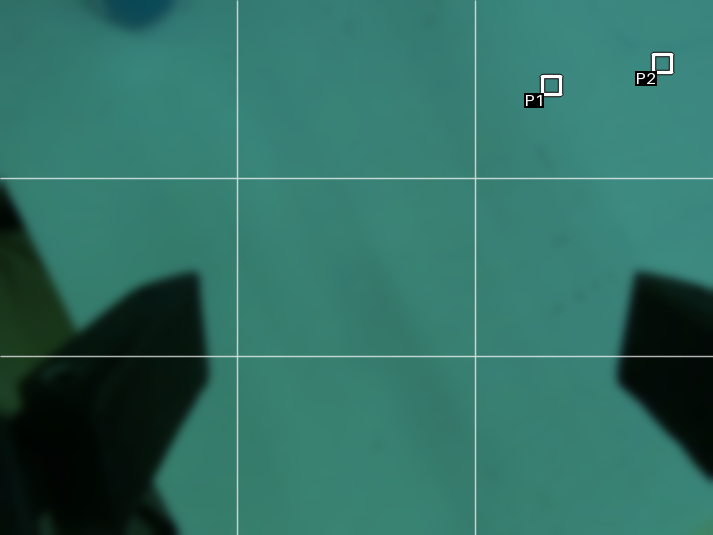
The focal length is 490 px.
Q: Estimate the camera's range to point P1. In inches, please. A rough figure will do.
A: 9
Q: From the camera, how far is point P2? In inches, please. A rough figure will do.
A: 9
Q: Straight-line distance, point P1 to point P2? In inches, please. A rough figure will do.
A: 2
